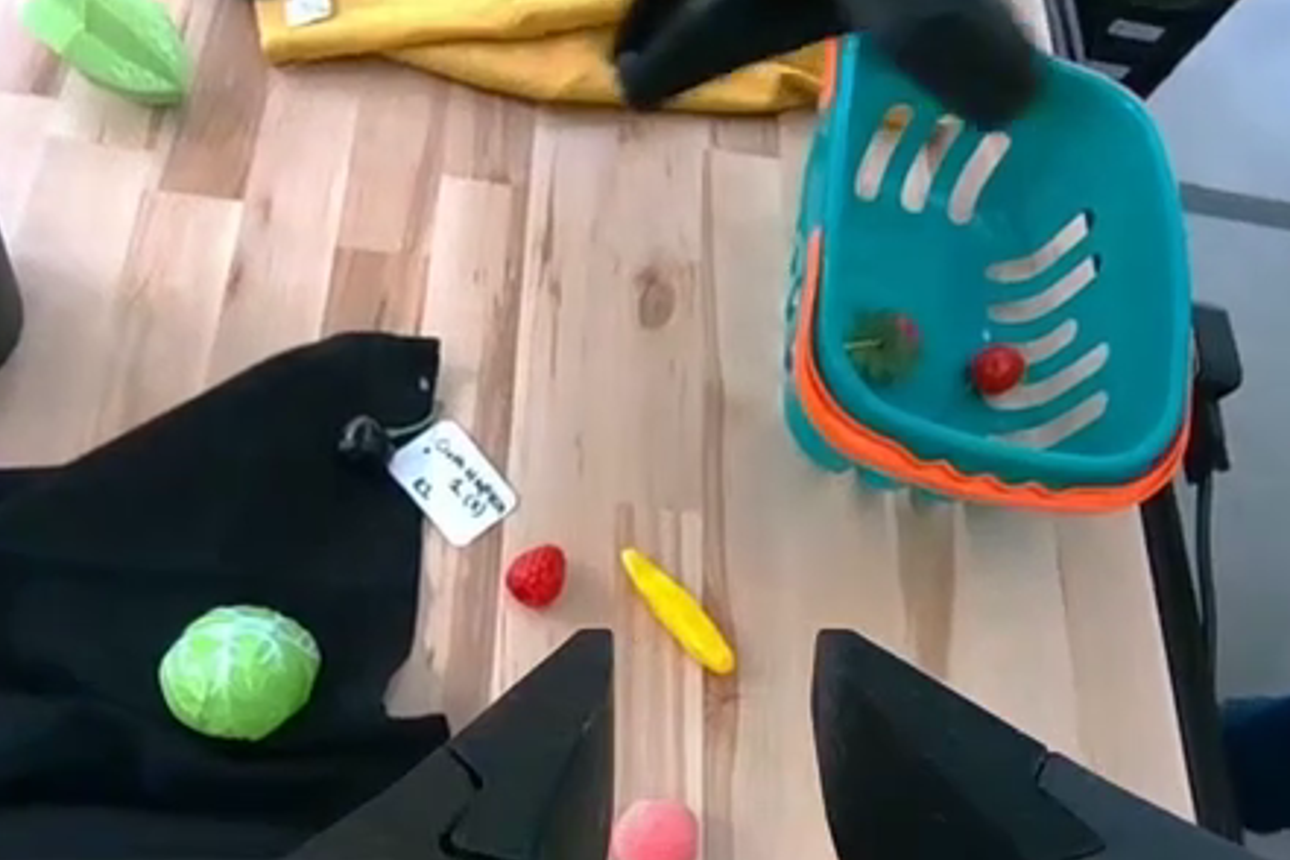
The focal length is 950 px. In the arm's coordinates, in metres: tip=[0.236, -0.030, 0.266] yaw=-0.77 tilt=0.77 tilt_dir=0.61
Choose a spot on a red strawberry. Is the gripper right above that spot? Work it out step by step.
Red strawberry: at (536, 574)
Going straight down, the gripper lands at: (539, 844)
Error right in the image ≈ -0.007 m
Error up in the image ≈ 0.103 m
Image right, in the arm's axes = (cos(yaw), sin(yaw)) = (cos(-0.77), sin(-0.77)) = (0.718, -0.696)
Image up, in the arm's axes = (-sin(yaw), cos(yaw)) = (0.696, 0.718)
Move = error right · image right + error up · image up = -0.007 · (0.718, -0.696) + 0.103 · (0.696, 0.718) = (0.067, 0.079) m
Target = tip + move = (0.236, -0.030) + (0.067, 0.079) = (0.303, 0.049) m
Length of the move = √(0.067² + 0.079²) = 0.104 m
Lined up (within 0.02 m)? 0.104 ≥ 0.02, so no
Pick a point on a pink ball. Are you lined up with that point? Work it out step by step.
Pink ball: at (653, 832)
Going straight down, the gripper lands at: (539, 844)
Error right in the image ≈ 0.042 m
Error up in the image ≈ 0.004 m
Image right, in the arm's axes = (cos(yaw), sin(yaw)) = (cos(-0.77), sin(-0.77)) = (0.718, -0.696)
Image up, in the arm's axes = (-sin(yaw), cos(yaw)) = (0.696, 0.718)
Move = error right · image right + error up · image up = 0.042 · (0.718, -0.696) + 0.004 · (0.696, 0.718) = (0.033, -0.026) m
Target = tip + move = (0.236, -0.030) + (0.033, -0.026) = (0.269, -0.056) m
Length of the move = √(0.033² + (-0.026)²) = 0.042 m
Lined up (within 0.02 m)? 0.042 ≥ 0.02, so no
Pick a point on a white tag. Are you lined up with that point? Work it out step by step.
White tag: at (446, 475)
Going straight down, the gripper lands at: (539, 844)
Error right in the image ≈ -0.047 m
Error up in the image ≈ 0.151 m
Image right, in the arm's axes = (cos(yaw), sin(yaw)) = (cos(-0.77), sin(-0.77)) = (0.718, -0.696)
Image up, in the arm's axes = (-sin(yaw), cos(yaw)) = (0.696, 0.718)
Move = error right · image right + error up · image up = -0.047 · (0.718, -0.696) + 0.151 · (0.696, 0.718) = (0.071, 0.141) m
Target = tip + move = (0.236, -0.030) + (0.071, 0.141) = (0.307, 0.111) m
Length of the move = √(0.071² + 0.141²) = 0.158 m
Lined up (within 0.02 m)? 0.158 ≥ 0.02, so no
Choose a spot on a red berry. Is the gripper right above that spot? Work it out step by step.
Red berry: at (998, 370)
Going straight down, the gripper lands at: (539, 844)
Error right in the image ≈ 0.214 m
Error up in the image ≈ 0.223 m
Image right, in the arm's axes = (cos(yaw), sin(yaw)) = (cos(-0.77), sin(-0.77)) = (0.718, -0.696)
Image up, in the arm's axes = (-sin(yaw), cos(yaw)) = (0.696, 0.718)
Move = error right · image right + error up · image up = 0.214 · (0.718, -0.696) + 0.223 · (0.696, 0.718) = (0.309, 0.011) m
Target = tip + move = (0.236, -0.030) + (0.309, 0.011) = (0.545, -0.019) m
Length of the move = √(0.309² + 0.011²) = 0.309 m
Lined up (within 0.02 m)? 0.309 ≥ 0.02, so no
